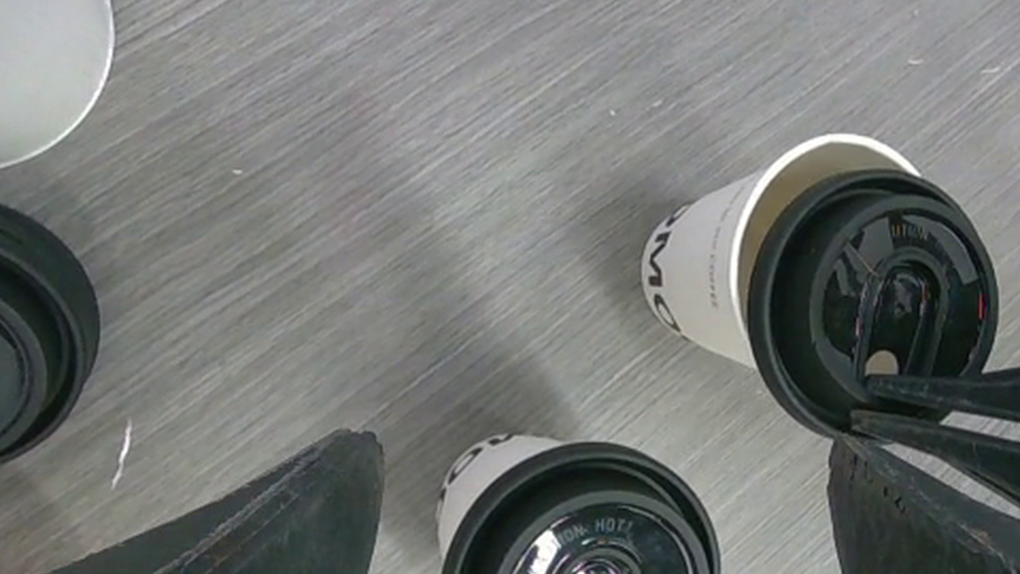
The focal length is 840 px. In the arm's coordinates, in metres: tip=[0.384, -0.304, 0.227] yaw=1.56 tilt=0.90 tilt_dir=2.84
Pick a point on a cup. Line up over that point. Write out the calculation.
Cup: at (581, 553)
Where the gripper would land: (437, 375)
Gap right in the picture ≈ 0.024 m
Gap up in the picture ≈ -0.045 m
Picture right, in the arm's axes = (cos(yaw), sin(yaw)) = (cos(1.56), sin(1.56)) = (0.011, 1.000)
Picture up, in the arm's axes = (-sin(yaw), cos(yaw)) = (-1.000, 0.011)
Move = gap right × picture right + gap up × picture up = 0.024 × (0.011, 1.000) + (-0.045) × (-1.000, 0.011) = (0.045, 0.024) m
New position = tip + move = (0.384, -0.304) + (0.045, 0.024) = (0.429, -0.280) m
Distance to move = √(0.045² + 0.024²) = 0.051 m
Lined up before moving (within 0.02 m)? 0.051 ≥ 0.02, so no
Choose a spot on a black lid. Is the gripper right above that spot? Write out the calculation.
Black lid: at (872, 266)
Where the gripper would land: (437, 375)
Gap right in the picture ≈ 0.110 m
Gap up in the picture ≈ 0.038 m
Picture right, in the arm's axes = (cos(yaw), sin(yaw)) = (cos(1.56), sin(1.56)) = (0.011, 1.000)
Picture up, in the arm's axes = (-sin(yaw), cos(yaw)) = (-1.000, 0.011)
Move = gap right × picture right + gap up × picture up = 0.110 × (0.011, 1.000) + 0.038 × (-1.000, 0.011) = (-0.037, 0.110) m
New position = tip + move = (0.384, -0.304) + (-0.037, 0.110) = (0.347, -0.194) m
Distance to move = √((-0.037)² + 0.110²) = 0.116 m
Lined up (within 0.02 m)? 0.116 ≥ 0.02, so no
